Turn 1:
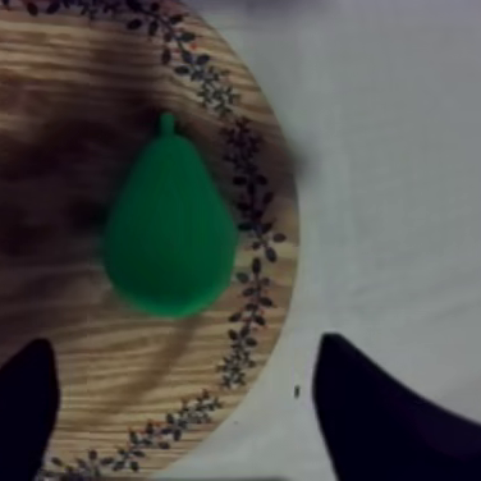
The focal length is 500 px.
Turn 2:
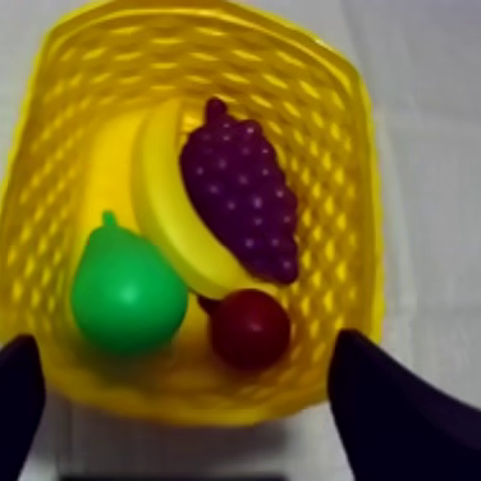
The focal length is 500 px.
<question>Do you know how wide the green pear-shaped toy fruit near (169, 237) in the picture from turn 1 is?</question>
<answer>A grasp on the green pear-shaped toy fruit near (169, 237) in the picture from turn 1 requires a jaw opening of about 0.055 m.</answer>
